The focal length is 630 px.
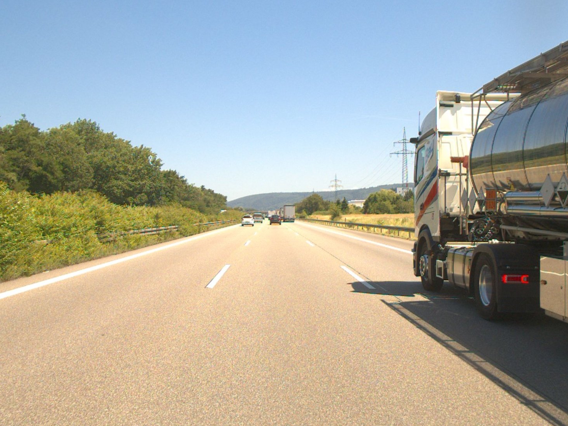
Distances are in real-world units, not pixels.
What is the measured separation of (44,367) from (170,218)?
35.1m

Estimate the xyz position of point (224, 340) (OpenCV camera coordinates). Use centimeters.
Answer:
(-74, 152, 786)

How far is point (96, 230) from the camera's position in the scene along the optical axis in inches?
883

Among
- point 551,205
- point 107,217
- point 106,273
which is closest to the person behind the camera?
point 551,205

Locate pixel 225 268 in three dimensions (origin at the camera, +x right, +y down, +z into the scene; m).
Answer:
(-1.67, 1.53, 18.03)

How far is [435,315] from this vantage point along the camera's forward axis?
32.5ft

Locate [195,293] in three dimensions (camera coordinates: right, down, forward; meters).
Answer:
(-1.74, 1.52, 12.40)

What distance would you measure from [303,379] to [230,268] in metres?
12.2

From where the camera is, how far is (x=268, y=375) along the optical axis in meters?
6.05

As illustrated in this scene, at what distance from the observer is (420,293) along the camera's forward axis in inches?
497

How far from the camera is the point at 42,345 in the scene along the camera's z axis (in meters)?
7.37

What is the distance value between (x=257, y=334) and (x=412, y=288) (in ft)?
20.7

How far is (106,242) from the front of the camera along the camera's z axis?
23.0 metres

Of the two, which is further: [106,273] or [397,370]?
[106,273]

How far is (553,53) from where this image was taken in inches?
325

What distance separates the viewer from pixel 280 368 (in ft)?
21.0

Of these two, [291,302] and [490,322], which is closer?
[490,322]

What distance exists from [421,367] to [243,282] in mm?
8303

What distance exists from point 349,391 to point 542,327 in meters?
3.84

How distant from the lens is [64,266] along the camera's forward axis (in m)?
17.8

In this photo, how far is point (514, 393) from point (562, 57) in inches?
177

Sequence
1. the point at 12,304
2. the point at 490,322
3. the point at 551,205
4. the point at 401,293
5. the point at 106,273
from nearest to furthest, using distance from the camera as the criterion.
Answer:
the point at 551,205 < the point at 490,322 < the point at 12,304 < the point at 401,293 < the point at 106,273

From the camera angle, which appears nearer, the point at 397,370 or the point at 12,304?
the point at 397,370
